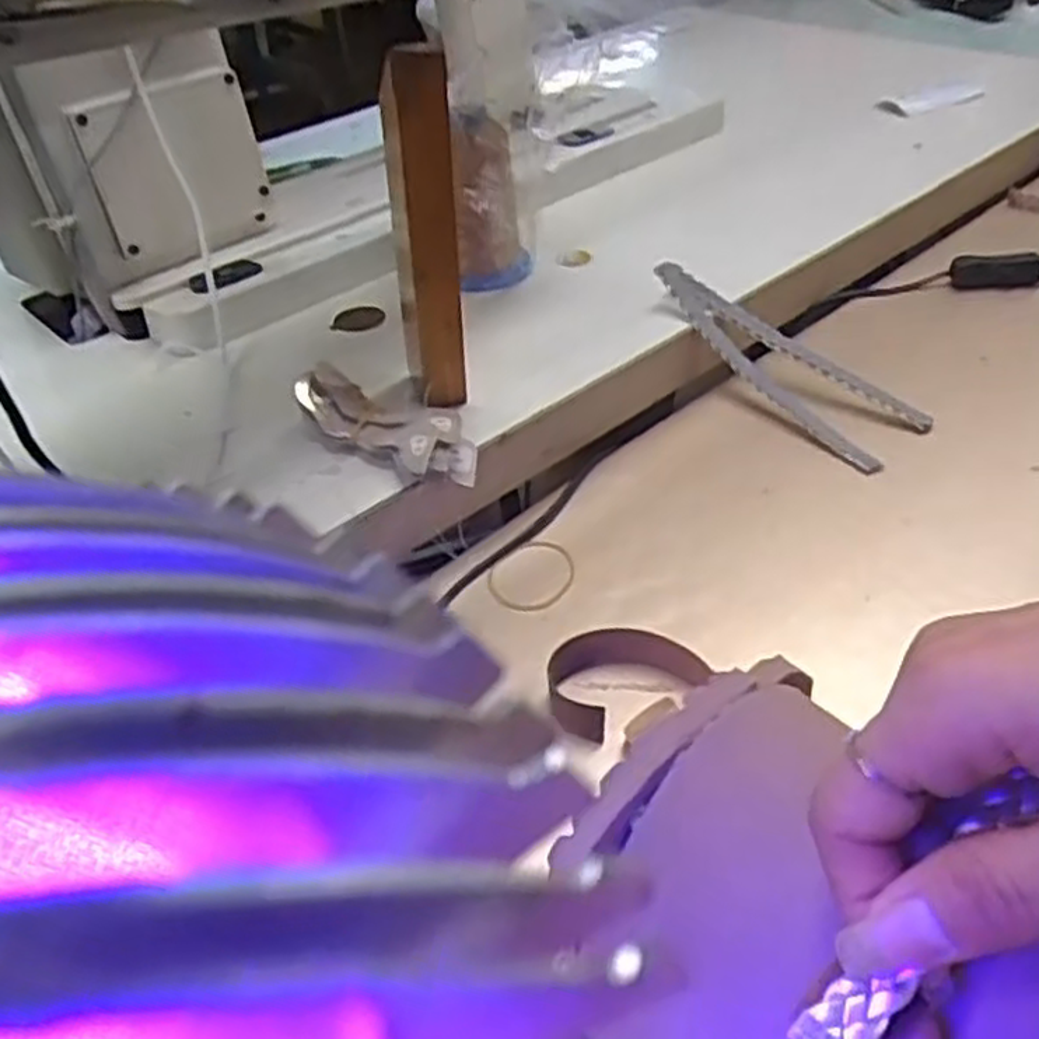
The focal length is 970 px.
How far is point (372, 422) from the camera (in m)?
0.509
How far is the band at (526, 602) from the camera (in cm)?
48.8
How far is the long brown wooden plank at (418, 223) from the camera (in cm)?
50.0
